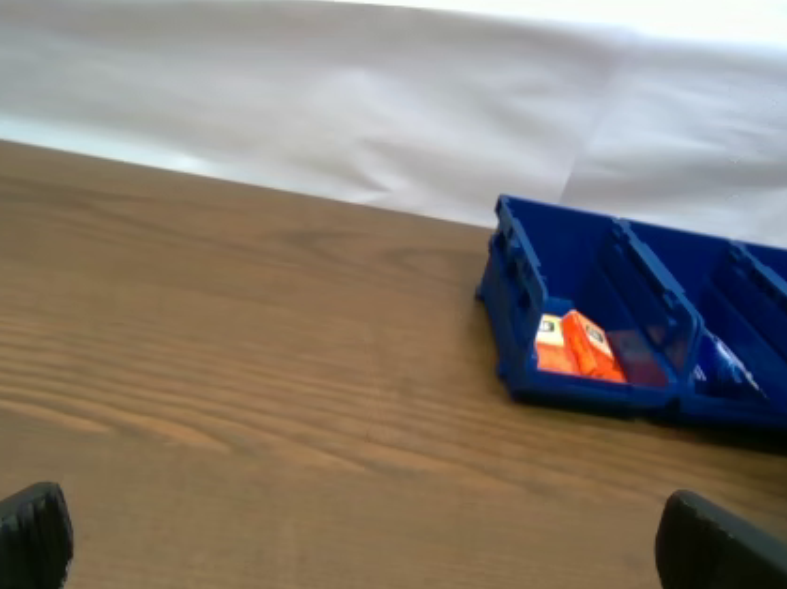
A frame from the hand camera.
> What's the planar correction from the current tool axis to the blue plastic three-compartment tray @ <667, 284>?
right: 18.7 centimetres, down: 9.2 centimetres
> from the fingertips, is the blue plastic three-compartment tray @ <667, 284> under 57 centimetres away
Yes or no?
yes
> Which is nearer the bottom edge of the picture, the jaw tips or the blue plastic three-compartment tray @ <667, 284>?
the jaw tips
